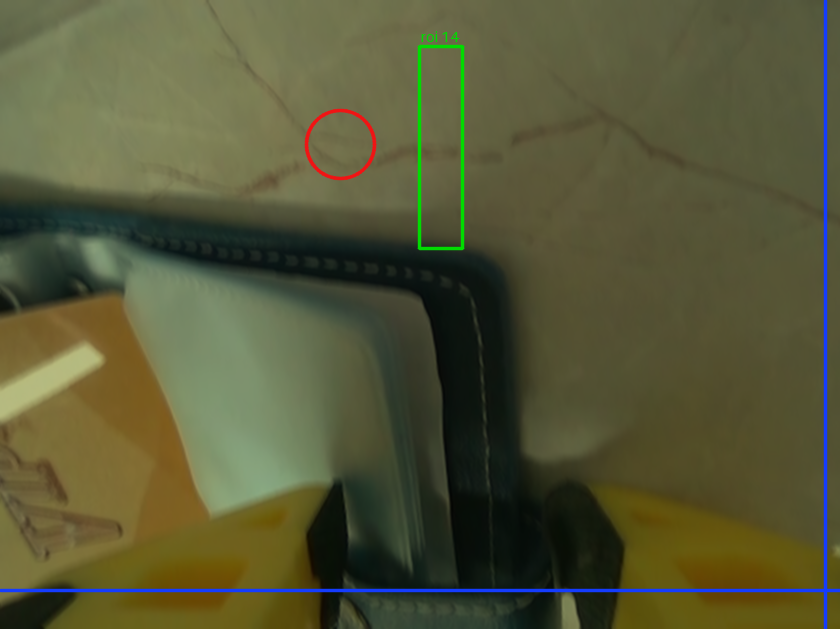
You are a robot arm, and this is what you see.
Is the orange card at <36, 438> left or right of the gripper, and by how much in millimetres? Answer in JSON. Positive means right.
{"right_mm": -73}

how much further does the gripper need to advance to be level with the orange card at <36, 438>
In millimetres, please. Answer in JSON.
{"result_mm": 17}

